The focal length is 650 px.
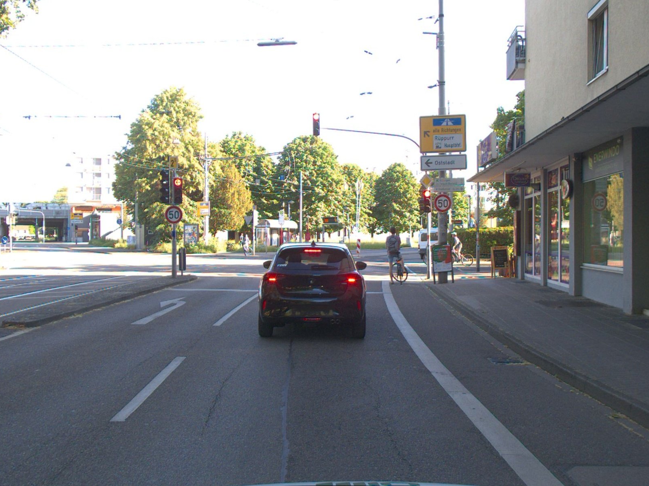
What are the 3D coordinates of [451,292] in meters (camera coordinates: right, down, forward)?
(3.32, 1.24, 17.11)

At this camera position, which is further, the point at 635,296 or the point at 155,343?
the point at 635,296

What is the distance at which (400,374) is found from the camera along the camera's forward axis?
7736 millimetres

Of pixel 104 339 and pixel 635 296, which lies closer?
pixel 104 339

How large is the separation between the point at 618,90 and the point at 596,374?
3.53m

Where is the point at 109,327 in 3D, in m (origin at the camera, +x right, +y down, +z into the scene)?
(-3.66, 1.37, 11.20)

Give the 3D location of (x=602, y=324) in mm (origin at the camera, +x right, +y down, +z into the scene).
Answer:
(4442, 1242, 10420)

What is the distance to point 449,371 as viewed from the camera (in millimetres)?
7956

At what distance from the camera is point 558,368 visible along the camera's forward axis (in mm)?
7805

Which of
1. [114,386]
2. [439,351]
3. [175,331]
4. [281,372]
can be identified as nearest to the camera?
[114,386]

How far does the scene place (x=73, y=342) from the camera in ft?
31.2

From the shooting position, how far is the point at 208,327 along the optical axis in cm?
1127

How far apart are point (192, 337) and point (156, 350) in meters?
1.11

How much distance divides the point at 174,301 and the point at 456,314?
21.7ft

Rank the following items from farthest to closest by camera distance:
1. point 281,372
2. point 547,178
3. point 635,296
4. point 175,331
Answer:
point 547,178 > point 635,296 > point 175,331 > point 281,372

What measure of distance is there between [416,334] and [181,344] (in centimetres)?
383

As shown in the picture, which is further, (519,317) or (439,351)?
(519,317)

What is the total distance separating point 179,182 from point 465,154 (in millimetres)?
45622

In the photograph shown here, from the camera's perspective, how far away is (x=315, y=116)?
25078 millimetres

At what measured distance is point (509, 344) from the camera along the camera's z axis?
32.5ft

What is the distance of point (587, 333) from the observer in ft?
31.8

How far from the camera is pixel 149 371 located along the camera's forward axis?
299 inches

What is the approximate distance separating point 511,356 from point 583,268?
7006 millimetres
